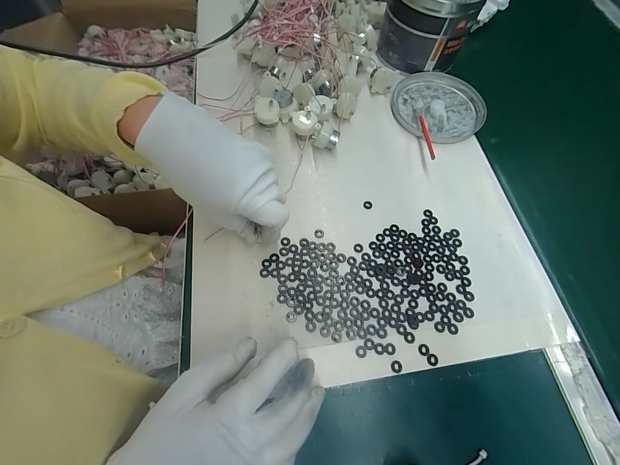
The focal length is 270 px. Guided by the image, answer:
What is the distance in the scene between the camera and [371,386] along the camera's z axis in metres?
0.249

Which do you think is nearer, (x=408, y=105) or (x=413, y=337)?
(x=413, y=337)

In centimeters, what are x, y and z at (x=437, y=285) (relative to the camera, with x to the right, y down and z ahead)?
(13.6, 5.6, 29.0)

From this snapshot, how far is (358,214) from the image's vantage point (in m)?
0.323

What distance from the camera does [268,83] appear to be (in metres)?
0.362

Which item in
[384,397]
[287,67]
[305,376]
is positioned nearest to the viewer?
[305,376]

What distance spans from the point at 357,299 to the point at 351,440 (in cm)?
12.0

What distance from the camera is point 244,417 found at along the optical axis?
18.9cm

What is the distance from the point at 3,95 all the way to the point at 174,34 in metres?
0.477

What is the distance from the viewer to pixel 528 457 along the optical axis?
0.230 metres

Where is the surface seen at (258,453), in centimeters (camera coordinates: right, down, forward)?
(-3.6, 15.3, 18.9)

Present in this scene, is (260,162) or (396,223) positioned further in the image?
(396,223)

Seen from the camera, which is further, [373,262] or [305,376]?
[373,262]

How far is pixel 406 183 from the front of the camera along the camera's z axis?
13.57 inches

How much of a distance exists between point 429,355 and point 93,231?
0.317 meters

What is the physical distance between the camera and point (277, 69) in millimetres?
378

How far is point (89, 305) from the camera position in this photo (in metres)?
0.205

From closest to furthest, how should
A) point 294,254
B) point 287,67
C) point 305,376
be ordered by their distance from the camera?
1. point 305,376
2. point 294,254
3. point 287,67

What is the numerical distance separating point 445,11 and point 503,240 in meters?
0.295

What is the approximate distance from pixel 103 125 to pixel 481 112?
463 mm

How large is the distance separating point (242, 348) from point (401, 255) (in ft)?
0.621

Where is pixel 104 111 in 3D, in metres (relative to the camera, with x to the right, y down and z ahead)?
(-0.157, -0.092, 0.208)

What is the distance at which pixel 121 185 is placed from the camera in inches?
18.35
